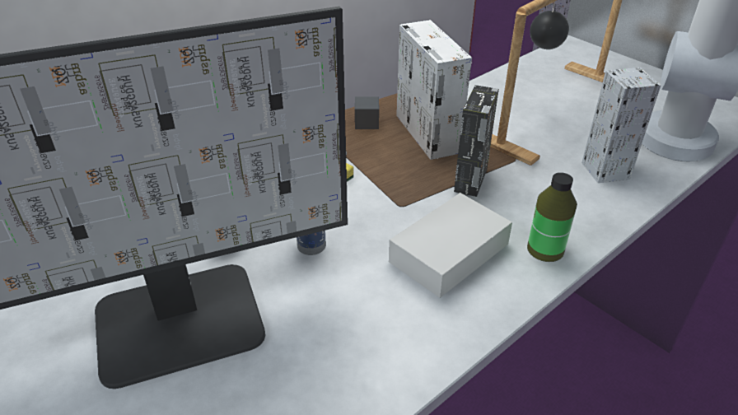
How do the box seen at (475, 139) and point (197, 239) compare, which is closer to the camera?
Point (197, 239)

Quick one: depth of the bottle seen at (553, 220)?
Approximately 0.936 m

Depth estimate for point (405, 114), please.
Approximately 1.276 m

